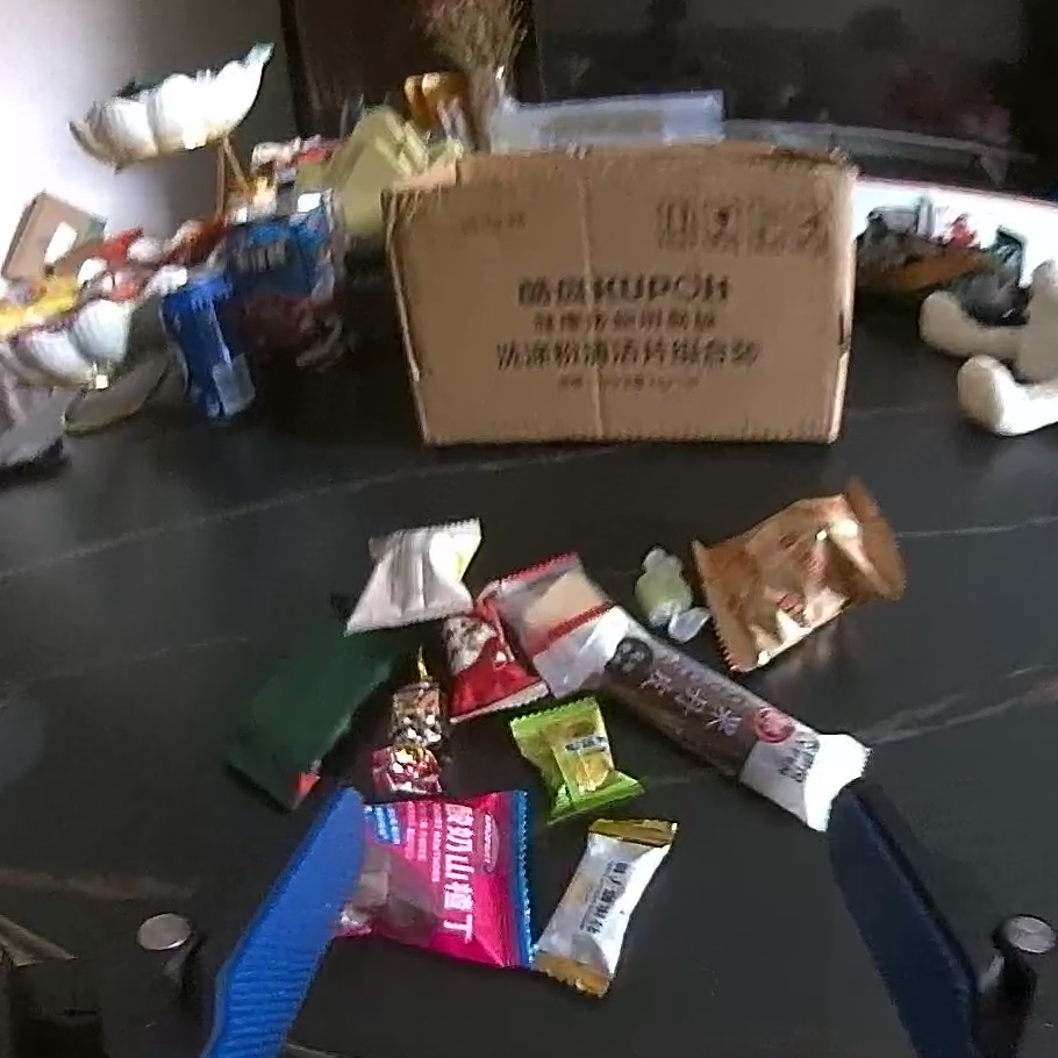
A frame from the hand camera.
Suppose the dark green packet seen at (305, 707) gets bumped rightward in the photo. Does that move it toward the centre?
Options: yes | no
yes
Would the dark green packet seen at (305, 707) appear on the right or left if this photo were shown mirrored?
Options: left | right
right
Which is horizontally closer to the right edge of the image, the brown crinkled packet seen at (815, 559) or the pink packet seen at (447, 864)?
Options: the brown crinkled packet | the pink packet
the brown crinkled packet
